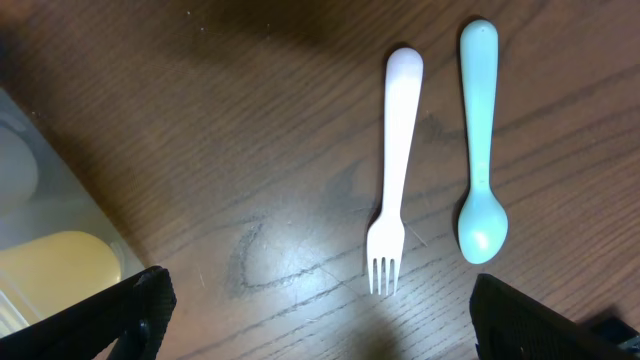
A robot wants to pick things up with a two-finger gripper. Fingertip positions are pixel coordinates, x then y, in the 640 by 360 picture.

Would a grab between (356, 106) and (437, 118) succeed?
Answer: Yes

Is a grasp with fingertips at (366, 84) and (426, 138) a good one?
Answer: No

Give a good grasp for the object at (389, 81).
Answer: [[350, 159], [434, 174]]

